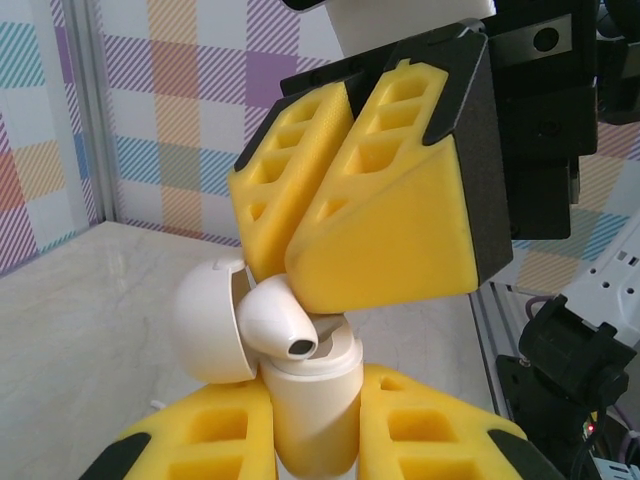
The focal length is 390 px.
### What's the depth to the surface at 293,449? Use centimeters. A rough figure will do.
7 cm.

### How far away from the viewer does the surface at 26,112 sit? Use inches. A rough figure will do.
24 in.

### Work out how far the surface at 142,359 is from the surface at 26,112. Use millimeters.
454 mm.

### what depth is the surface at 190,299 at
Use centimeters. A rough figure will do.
7 cm.

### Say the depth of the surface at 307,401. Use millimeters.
69 mm.

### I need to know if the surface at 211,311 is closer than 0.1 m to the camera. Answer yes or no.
Yes.

